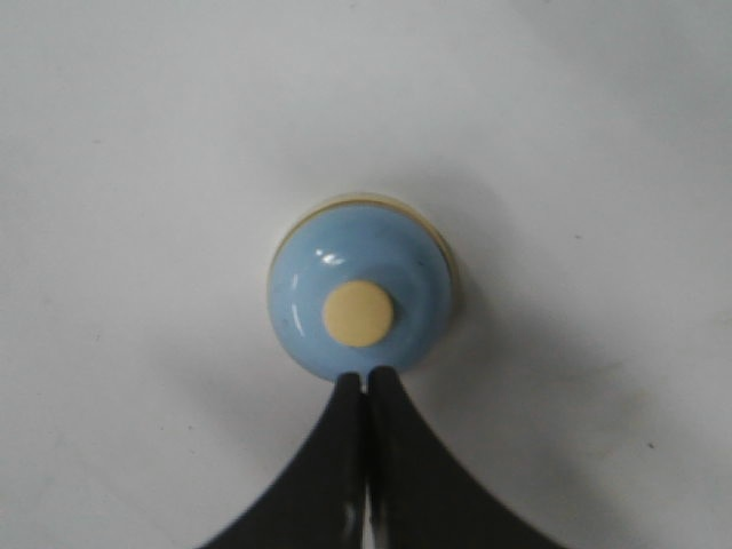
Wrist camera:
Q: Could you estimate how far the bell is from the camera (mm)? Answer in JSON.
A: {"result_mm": 153}
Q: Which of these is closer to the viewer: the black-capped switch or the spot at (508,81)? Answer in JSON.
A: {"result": null}
